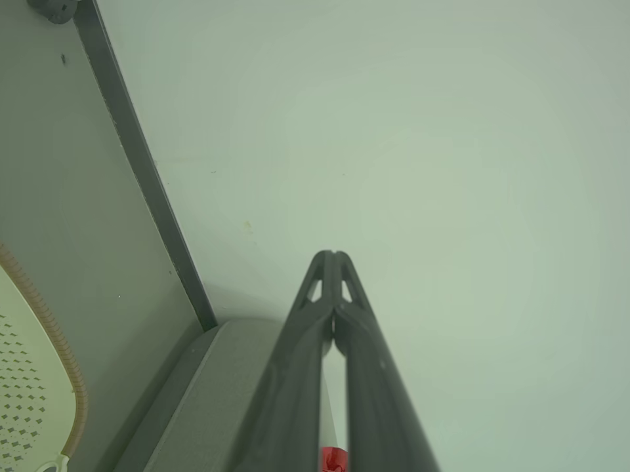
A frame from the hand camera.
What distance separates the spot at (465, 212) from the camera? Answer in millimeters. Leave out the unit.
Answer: 606
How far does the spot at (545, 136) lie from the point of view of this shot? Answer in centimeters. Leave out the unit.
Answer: 51.2
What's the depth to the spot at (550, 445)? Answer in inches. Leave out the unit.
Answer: 34.0
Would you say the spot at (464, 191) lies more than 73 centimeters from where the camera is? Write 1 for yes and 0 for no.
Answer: 0
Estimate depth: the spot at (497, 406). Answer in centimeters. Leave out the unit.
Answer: 83.5
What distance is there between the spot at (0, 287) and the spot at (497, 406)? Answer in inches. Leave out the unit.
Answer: 42.1
